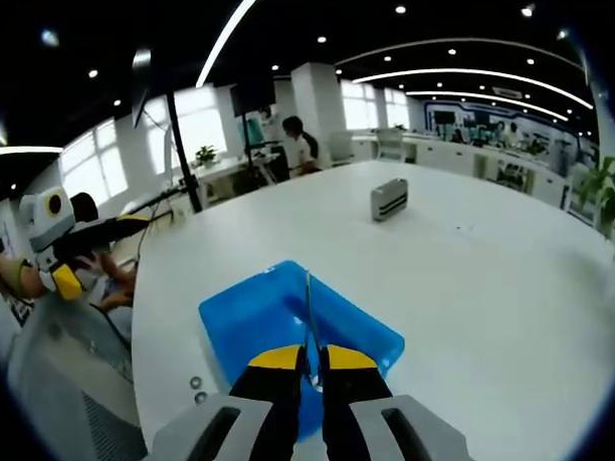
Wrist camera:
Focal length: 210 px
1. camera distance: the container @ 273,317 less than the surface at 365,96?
yep
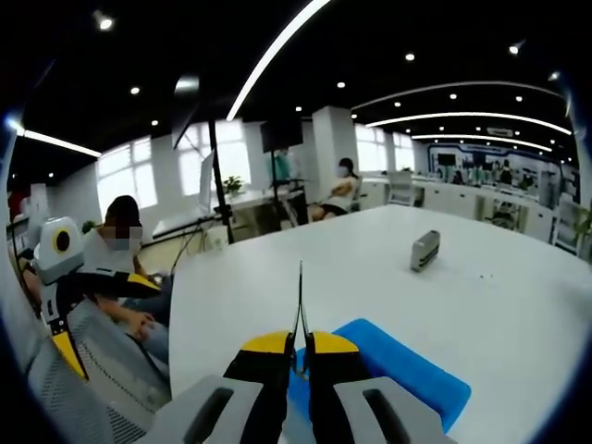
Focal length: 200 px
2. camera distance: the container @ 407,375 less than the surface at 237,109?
yep
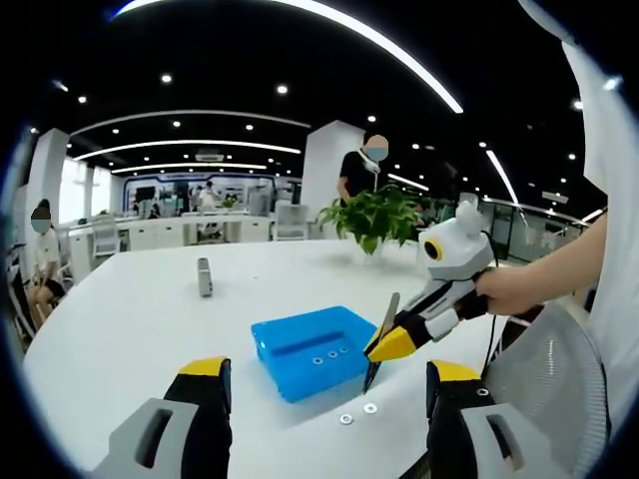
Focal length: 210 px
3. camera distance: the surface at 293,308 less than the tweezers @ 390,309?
nope
